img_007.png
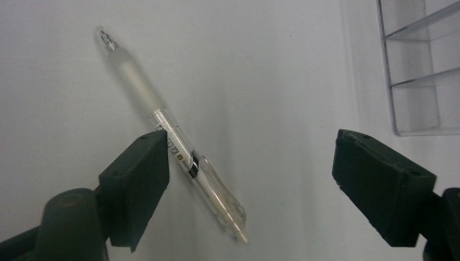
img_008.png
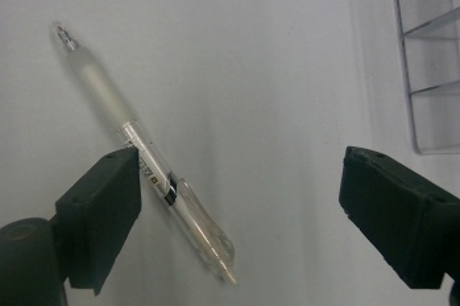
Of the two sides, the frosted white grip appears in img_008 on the left.
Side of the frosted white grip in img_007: left.
